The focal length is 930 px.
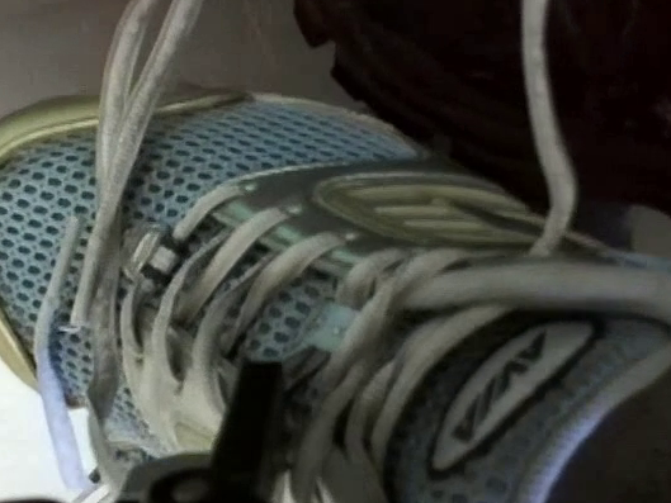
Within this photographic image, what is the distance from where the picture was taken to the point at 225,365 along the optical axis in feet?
0.571

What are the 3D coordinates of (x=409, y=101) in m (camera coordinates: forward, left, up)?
(0.248, -0.020, 0.040)

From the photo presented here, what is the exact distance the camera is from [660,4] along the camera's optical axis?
17.6 cm

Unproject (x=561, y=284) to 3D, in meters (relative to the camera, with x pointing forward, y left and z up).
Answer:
(0.147, -0.036, -0.005)

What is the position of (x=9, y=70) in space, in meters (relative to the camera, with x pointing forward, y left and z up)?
(0.408, 0.140, 0.078)

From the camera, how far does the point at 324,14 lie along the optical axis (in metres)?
0.241

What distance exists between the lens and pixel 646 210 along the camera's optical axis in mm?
220

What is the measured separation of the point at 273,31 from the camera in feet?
0.856

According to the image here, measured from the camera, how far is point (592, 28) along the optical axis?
7.48 inches

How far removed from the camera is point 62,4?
1.080 ft

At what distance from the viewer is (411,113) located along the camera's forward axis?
9.89 inches

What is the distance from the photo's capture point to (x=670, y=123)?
0.197m
